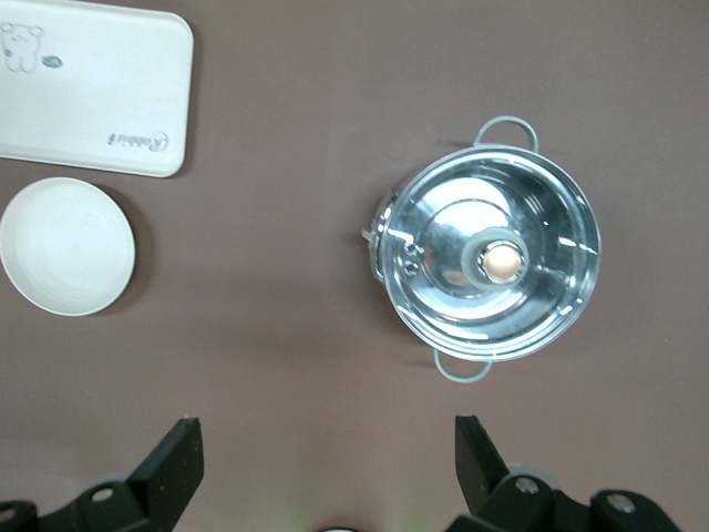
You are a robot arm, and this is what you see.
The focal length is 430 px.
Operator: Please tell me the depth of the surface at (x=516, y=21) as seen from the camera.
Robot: The distance between the camera and the surface at (x=516, y=21) comes out to 570 millimeters.
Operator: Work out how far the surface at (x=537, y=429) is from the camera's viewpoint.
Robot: The distance between the camera and the surface at (x=537, y=429) comes out to 636 millimeters.
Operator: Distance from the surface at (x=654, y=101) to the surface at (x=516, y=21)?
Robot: The Euclidean distance from the surface at (x=516, y=21) to the surface at (x=654, y=101) measures 215 millimeters.
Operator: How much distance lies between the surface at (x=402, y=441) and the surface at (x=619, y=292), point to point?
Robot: As the crow flies, the surface at (x=402, y=441) to the surface at (x=619, y=292) is 384 millimeters.
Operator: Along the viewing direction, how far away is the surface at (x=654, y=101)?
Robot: In this image, the depth of the surface at (x=654, y=101) is roughly 574 millimeters.
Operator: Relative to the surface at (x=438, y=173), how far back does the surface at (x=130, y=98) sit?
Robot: The range offset of the surface at (x=130, y=98) beyond the surface at (x=438, y=173) is 127 millimeters.
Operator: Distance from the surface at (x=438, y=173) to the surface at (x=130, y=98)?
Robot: Between the surface at (x=130, y=98) and the surface at (x=438, y=173), the distance is 450 millimeters.
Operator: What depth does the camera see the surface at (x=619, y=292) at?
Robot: The depth at the surface at (x=619, y=292) is 607 millimeters.
